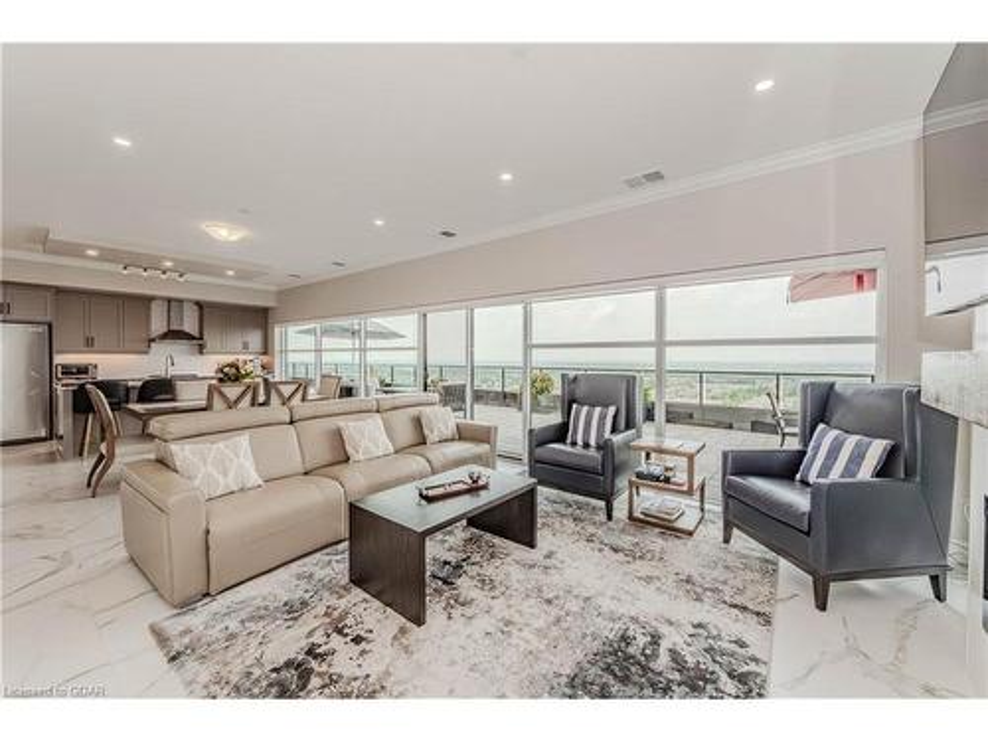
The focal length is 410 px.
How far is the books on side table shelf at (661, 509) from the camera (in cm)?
317.6
